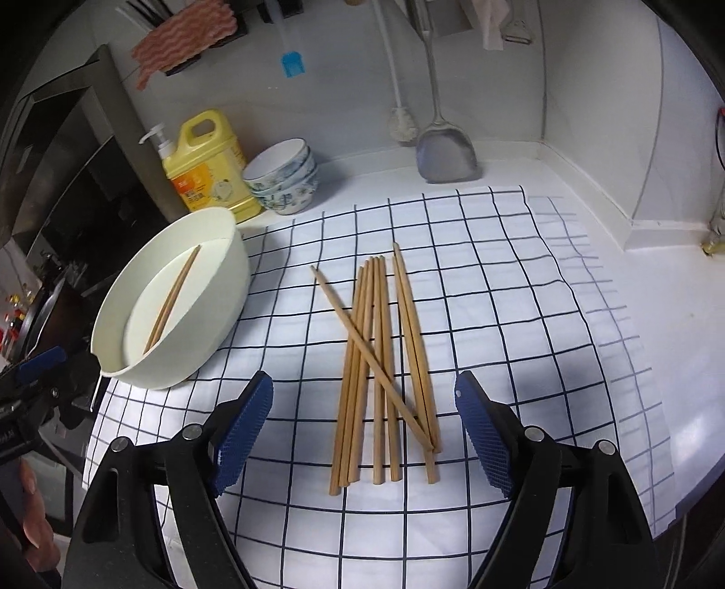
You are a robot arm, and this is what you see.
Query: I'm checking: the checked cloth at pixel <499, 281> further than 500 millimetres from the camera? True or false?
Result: false
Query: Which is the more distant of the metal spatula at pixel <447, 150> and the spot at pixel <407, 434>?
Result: the metal spatula at pixel <447, 150>
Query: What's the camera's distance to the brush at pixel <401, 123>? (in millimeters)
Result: 383 millimetres
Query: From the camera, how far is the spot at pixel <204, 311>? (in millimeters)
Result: 247 millimetres
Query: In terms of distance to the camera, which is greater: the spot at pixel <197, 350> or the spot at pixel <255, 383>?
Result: the spot at pixel <197, 350>
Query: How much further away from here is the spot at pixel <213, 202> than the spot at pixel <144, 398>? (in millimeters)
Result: 140 millimetres
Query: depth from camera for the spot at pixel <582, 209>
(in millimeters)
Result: 312 millimetres
